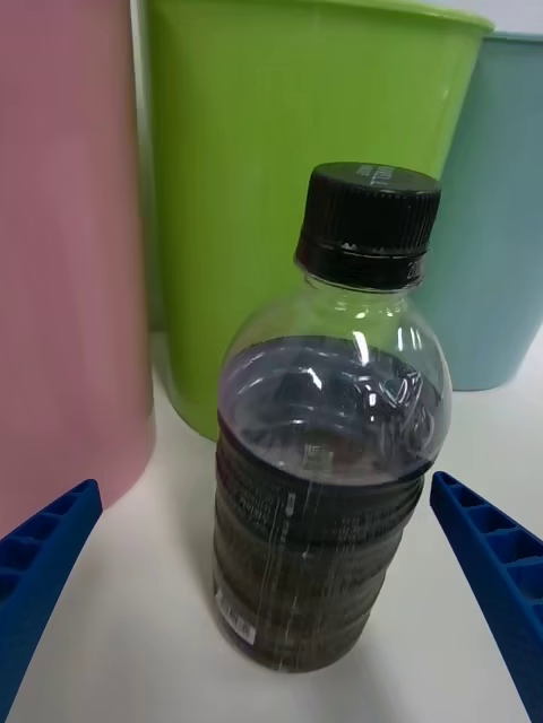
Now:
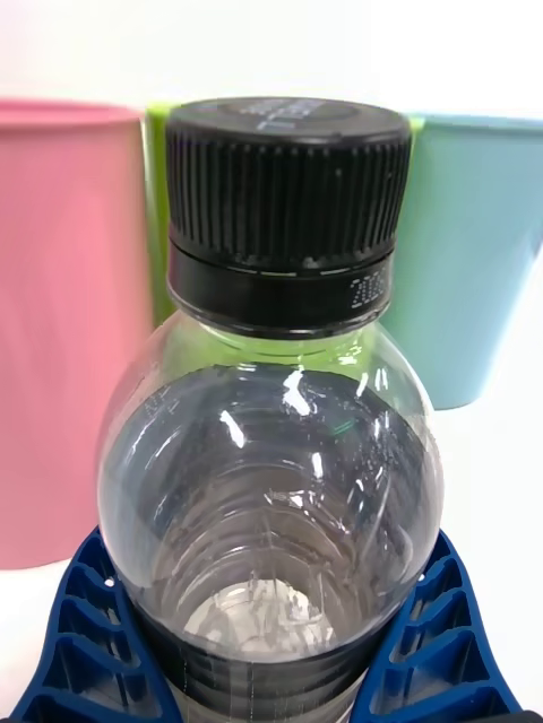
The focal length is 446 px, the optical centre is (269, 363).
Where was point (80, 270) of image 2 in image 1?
[36, 173]
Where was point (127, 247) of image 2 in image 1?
[105, 153]
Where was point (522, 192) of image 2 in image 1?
out of view
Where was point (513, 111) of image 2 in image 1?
out of view
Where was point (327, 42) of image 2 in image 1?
out of view
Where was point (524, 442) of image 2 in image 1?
out of view
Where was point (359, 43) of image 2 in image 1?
out of view
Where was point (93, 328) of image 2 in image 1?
[57, 259]
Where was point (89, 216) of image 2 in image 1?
[47, 92]
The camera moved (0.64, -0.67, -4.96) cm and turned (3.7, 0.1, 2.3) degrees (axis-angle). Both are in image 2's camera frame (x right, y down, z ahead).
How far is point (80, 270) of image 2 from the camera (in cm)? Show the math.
Same point in image 1: (36, 173)
Lens distortion: small
Without the rotation = (36, 173) rotated by (-3.7, -0.1, -2.3) degrees = (34, 215)
Parallax in y = 215 - 270 = -55 px
Pixels from centre = 215 - 363 = -148 px
Depth = (focal length * move down - pixels from centre * move ahead) / parallax = (446 * (-0.67) - (-148) * (-4.96)) / (-55) = (-298.82 - 734.08) / (-55) = -1032.9 / (-55) = 18.8 cm
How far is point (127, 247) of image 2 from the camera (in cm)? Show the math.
Same point in image 1: (105, 153)
Lens distortion: small
Without the rotation = (105, 153) rotated by (-3.7, -0.1, -2.3) degrees = (101, 194)
Parallax in y = 194 - 247 = -53 px
Pixels from centre = 194 - 363 = -169 px
Depth = (focal length * move down - pixels from centre * move ahead) / parallax = (446 * (-0.67) - (-169) * (-4.96)) / (-53) = (-298.82 - 838.24) / (-53) = -1137.06 / (-53) = 21.5 cm
